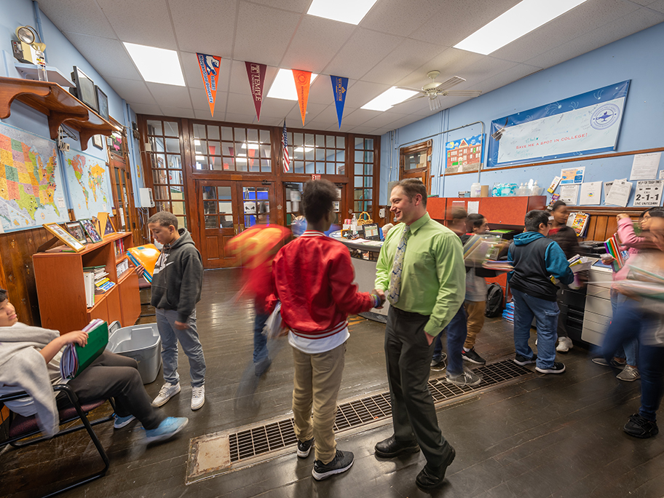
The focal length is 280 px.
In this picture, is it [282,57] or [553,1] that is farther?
[282,57]

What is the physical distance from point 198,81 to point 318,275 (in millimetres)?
4399

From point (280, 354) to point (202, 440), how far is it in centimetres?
109

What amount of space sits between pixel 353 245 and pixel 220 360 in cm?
208

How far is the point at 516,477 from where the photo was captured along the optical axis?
159 centimetres

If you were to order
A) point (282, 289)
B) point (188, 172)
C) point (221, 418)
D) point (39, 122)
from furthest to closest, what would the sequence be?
1. point (188, 172)
2. point (39, 122)
3. point (221, 418)
4. point (282, 289)

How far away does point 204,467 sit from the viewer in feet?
5.40

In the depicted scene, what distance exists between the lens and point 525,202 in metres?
3.95

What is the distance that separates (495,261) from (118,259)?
4330mm

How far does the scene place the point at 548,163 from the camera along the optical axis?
3989 mm

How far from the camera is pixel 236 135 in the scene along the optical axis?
660cm

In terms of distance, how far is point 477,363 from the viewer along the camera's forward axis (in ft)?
9.04

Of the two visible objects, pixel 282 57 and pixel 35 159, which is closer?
pixel 35 159

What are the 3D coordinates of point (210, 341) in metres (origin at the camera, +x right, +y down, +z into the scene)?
(-1.37, 1.05, 3.14)

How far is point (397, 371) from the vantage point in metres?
1.64

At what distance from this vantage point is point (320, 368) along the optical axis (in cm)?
141

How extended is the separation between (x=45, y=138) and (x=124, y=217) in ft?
7.57

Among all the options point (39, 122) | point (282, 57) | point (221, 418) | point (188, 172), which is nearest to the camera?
point (221, 418)

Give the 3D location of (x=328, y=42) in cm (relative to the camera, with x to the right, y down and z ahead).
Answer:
(-4, -242, 326)

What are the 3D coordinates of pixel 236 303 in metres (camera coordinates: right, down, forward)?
(-1.43, 0.83, 4.19)

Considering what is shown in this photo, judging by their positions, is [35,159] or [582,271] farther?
[582,271]

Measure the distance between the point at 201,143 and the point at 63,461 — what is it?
20.0ft

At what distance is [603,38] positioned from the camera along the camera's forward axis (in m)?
3.18
